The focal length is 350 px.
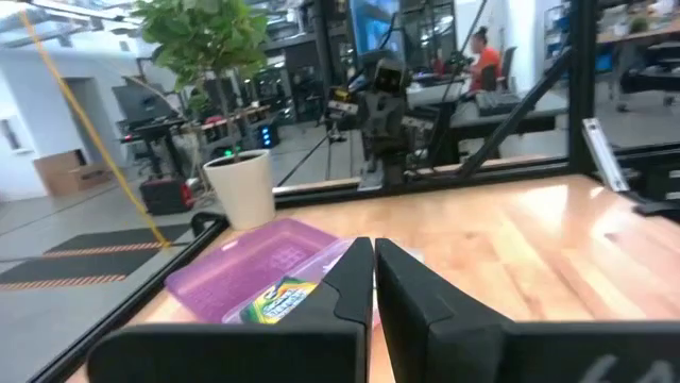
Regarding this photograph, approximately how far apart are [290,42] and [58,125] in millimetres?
4055

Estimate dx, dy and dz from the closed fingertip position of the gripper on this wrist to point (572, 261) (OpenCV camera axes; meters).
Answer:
(0.268, 0.061, 0.303)

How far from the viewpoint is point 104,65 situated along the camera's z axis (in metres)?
5.029

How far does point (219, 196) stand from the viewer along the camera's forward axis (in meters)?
0.687

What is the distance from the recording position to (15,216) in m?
4.866

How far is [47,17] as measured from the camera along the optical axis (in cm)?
479.0

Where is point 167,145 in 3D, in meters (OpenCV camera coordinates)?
(-2.204, -0.620, 4.302)

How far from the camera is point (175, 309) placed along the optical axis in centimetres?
46.5

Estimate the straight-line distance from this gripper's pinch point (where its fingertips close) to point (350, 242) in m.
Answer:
0.377

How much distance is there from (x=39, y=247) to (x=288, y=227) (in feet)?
14.304

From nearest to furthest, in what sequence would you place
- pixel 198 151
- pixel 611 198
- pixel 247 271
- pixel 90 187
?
pixel 247 271, pixel 611 198, pixel 198 151, pixel 90 187

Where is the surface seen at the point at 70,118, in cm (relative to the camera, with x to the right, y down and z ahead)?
(-458.8, -128.0, 573.7)

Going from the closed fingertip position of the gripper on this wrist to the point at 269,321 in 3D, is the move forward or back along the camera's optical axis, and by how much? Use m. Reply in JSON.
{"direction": "forward", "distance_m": 0.226}

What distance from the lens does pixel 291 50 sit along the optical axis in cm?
494.0

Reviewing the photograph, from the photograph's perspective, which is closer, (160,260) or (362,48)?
(362,48)

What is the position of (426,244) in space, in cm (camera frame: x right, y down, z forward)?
(12.6, 7.4, 51.6)

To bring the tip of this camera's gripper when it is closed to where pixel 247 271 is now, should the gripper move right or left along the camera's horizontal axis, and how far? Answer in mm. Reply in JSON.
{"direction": "left", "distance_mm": 147}

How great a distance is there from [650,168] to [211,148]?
16.924 ft

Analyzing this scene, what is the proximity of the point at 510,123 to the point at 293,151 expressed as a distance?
4.467 m

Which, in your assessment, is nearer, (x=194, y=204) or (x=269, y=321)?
(x=269, y=321)

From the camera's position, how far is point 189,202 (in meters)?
4.002

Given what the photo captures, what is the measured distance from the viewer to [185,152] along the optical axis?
4719 mm

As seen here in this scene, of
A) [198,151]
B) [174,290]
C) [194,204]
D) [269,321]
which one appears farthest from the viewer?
[198,151]

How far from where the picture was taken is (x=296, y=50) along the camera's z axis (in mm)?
4933

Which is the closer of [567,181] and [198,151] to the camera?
[567,181]

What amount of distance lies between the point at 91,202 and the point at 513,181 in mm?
6082

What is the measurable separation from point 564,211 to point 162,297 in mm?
630
